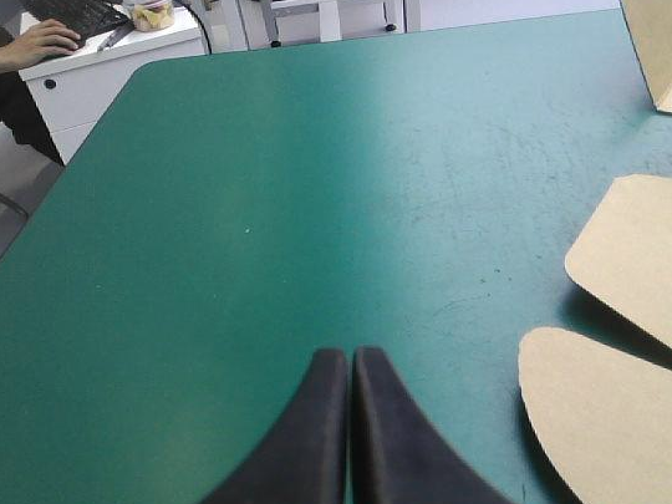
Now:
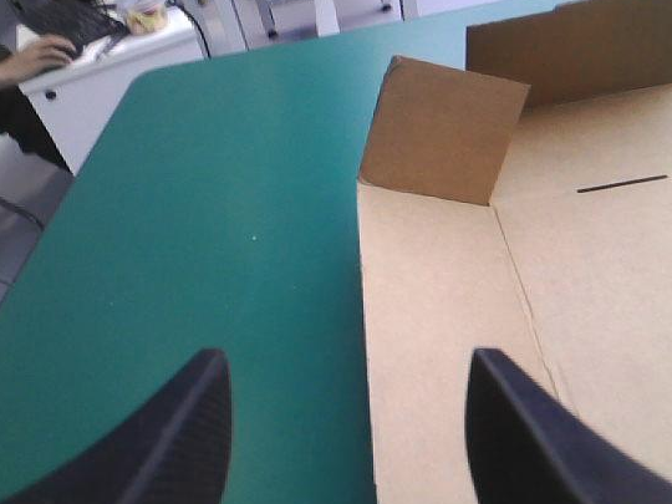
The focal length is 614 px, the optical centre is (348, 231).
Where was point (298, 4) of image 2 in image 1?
[302, 17]
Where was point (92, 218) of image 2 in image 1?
[84, 201]
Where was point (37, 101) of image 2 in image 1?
[36, 89]
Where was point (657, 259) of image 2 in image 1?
[647, 278]
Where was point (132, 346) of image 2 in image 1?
[115, 329]
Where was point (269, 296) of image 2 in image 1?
[257, 289]
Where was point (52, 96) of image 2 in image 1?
[51, 85]
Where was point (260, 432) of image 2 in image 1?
[240, 422]
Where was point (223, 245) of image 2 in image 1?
[214, 237]
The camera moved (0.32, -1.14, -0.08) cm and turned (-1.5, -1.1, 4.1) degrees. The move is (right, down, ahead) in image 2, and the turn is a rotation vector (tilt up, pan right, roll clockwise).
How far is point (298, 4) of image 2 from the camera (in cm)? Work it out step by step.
Same point in image 1: (302, 17)
Lens distortion: small
With the camera's turn undone = (302, 17) rotated by (1.5, 1.1, -4.1) degrees = (298, 3)
Shift in y = 3 − 4 = -1 px, too small to triangulate
Depth ≈ 265.2 cm
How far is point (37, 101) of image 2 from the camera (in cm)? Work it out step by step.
Same point in image 1: (36, 89)
Lens distortion: small
With the camera's turn undone = (36, 89) rotated by (1.5, 1.1, -4.1) degrees = (39, 96)
Shift in y = 96 − 101 = -5 px, too small to triangulate
Depth ≈ 131.7 cm
